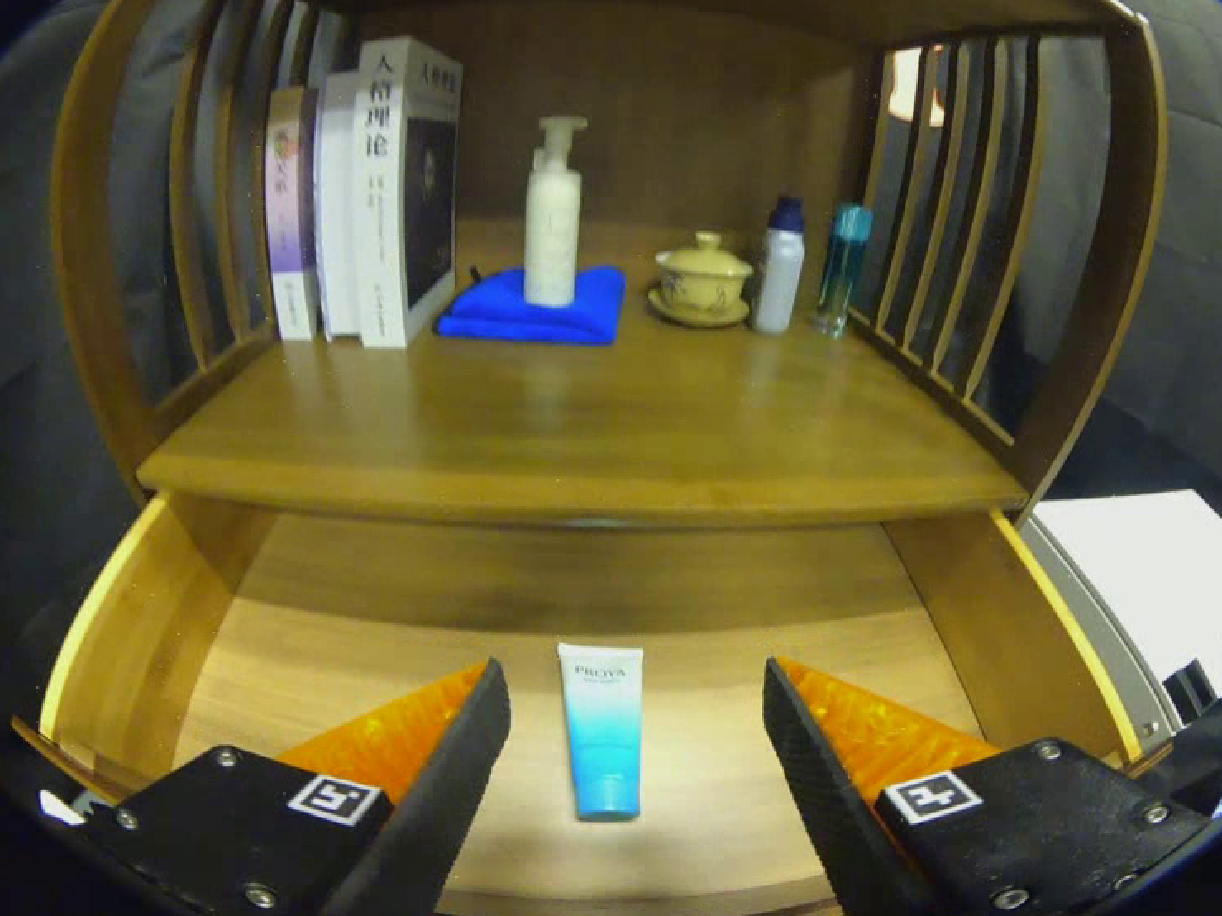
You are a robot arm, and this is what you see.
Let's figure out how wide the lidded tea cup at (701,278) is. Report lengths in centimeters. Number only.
7.2
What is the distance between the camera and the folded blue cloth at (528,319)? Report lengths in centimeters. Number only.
39.6
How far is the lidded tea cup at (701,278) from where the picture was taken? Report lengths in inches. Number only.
16.3
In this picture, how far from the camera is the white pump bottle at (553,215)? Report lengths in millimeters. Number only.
387
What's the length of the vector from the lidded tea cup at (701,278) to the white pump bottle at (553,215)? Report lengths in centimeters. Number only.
13.2
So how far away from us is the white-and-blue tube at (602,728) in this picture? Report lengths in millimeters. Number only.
234
